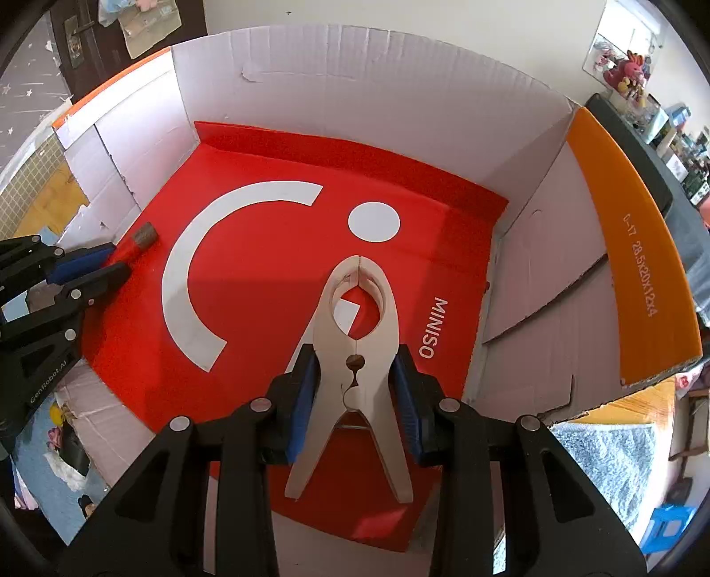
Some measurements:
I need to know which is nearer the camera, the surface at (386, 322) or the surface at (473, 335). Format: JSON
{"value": "surface at (386, 322)"}
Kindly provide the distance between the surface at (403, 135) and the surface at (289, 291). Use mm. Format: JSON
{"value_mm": 120}
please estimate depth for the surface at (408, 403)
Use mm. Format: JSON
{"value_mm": 84}
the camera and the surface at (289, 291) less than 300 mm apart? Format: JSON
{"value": true}
